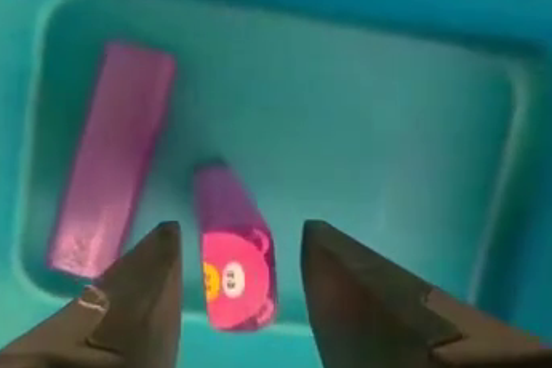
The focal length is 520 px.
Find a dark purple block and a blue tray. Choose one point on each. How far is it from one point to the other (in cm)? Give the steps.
Dark purple block: pixel (127, 116), depth ~ 16.5 cm
Blue tray: pixel (460, 109), depth ~ 18.4 cm
Gap in the image plane ~ 11.5 cm
Depth gap = 18.4 - 16.5 = 1.9 cm
Total distance = sqrt(gap in the image plane**2 + depth gap**2) = sqrt(11.5**2 + 1.9**2) = 11.7 cm
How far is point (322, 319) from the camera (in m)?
0.09
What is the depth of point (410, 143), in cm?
18.5
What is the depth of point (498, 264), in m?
0.19
